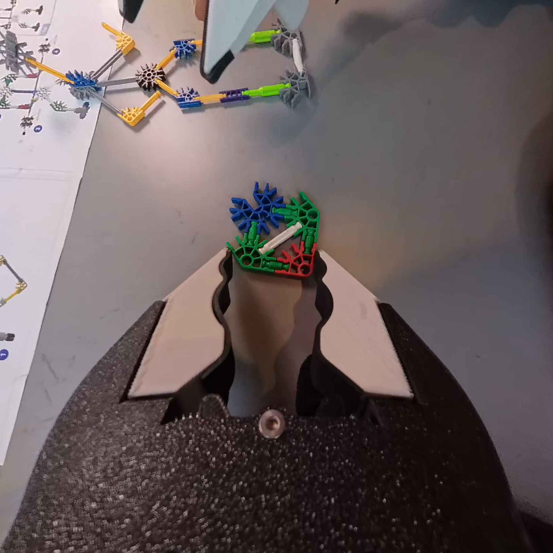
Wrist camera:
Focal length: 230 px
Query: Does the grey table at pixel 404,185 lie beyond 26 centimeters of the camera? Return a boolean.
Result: False
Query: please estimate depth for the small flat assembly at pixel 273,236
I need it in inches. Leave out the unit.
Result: 6.3
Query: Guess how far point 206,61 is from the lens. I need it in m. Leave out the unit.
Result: 0.105
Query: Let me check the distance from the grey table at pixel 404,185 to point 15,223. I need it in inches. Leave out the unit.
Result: 11.0
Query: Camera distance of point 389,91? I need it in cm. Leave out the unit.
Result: 17.9
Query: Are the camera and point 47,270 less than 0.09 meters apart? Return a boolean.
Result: False
